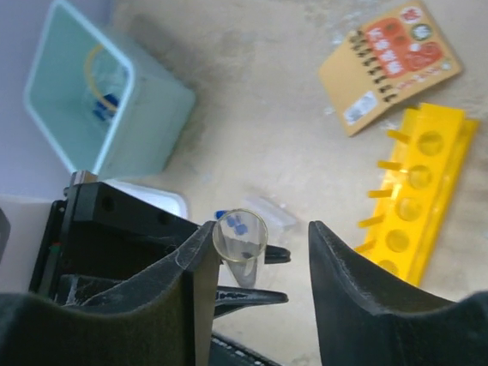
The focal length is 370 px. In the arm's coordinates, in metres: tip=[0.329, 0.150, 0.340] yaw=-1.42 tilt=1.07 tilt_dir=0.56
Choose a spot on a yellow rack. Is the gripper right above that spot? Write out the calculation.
Yellow rack: pixel (434, 135)
Where the gripper would land: (418, 213)
Error right in the image ≈ 0.016 m
Error up in the image ≈ 0.069 m
Image right, in the arm's axes = (cos(yaw), sin(yaw)) = (cos(-1.42), sin(-1.42)) = (0.150, -0.989)
Image up, in the arm's axes = (-sin(yaw), cos(yaw)) = (0.989, 0.150)
Move = error right * image right + error up * image up = 0.016 * (0.150, -0.989) + 0.069 * (0.989, 0.150) = (0.071, -0.005) m
New position = tip + move = (0.329, 0.150) + (0.071, -0.005) = (0.400, 0.145) m
Length of the move = sqrt(0.071^2 + (-0.005)^2) = 0.071 m
Lined up (within 0.02 m)? 0.071 >= 0.02, so no
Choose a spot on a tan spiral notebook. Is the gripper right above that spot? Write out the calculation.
Tan spiral notebook: pixel (394, 58)
Where the gripper would land: (418, 213)
Error right in the image ≈ -0.037 m
Error up in the image ≈ 0.171 m
Image right, in the arm's axes = (cos(yaw), sin(yaw)) = (cos(-1.42), sin(-1.42)) = (0.150, -0.989)
Image up, in the arm's axes = (-sin(yaw), cos(yaw)) = (0.989, 0.150)
Move = error right * image right + error up * image up = -0.037 * (0.150, -0.989) + 0.171 * (0.989, 0.150) = (0.164, 0.062) m
New position = tip + move = (0.329, 0.150) + (0.164, 0.062) = (0.493, 0.212) m
Length of the move = sqrt(0.164^2 + 0.062^2) = 0.175 m
Lined up (within 0.02 m)? 0.175 >= 0.02, so no
